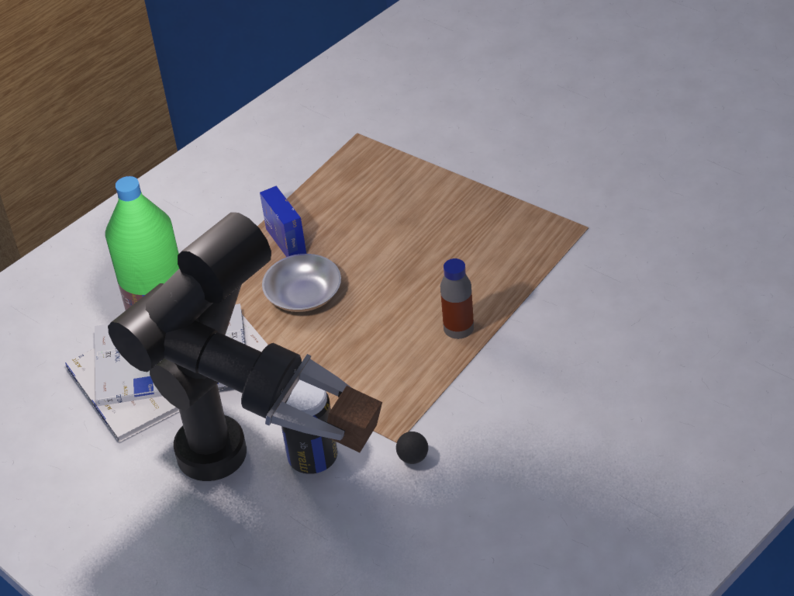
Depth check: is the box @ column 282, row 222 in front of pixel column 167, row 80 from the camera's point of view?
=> Yes.
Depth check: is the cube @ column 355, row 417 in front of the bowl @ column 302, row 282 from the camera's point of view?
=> Yes.
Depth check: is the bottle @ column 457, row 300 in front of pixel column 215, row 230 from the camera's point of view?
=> No.
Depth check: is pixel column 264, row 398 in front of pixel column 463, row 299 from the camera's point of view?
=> Yes.
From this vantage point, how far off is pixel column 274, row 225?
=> 2.49 m.
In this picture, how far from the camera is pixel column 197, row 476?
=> 2.20 m.
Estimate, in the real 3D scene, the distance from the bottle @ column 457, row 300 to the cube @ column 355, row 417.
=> 0.46 m.
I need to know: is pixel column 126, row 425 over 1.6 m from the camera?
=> Yes.
